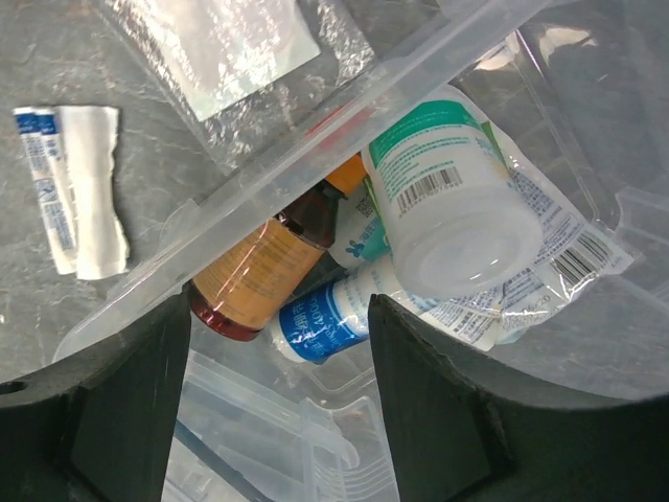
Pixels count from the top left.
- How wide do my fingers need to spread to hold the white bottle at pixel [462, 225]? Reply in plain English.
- 42mm wide.
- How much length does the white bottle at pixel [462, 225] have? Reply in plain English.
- Maybe 64mm.
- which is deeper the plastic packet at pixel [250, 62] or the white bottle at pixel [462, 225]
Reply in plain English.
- It would be the plastic packet.
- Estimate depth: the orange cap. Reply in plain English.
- Around 190mm.
